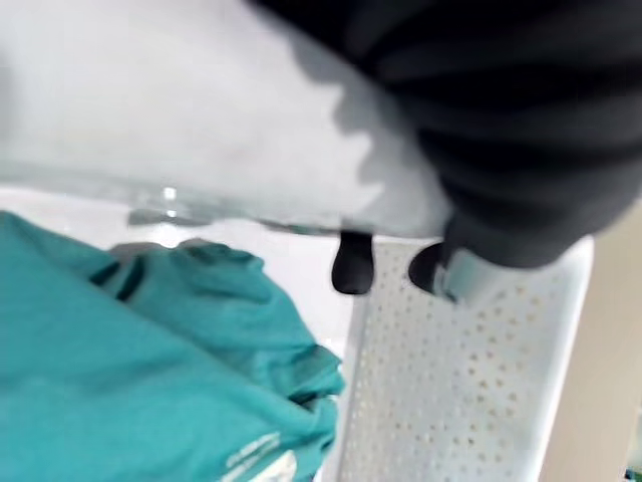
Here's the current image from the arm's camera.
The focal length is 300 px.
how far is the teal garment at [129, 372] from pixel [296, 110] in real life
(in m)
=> Just about 0.125 m.
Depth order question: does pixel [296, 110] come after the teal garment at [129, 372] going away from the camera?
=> no
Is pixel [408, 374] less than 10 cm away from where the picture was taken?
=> no
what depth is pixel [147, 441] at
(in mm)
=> Looks like 121 mm.
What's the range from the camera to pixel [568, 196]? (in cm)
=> I'd estimate 4.7 cm.
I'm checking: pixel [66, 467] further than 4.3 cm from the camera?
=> yes
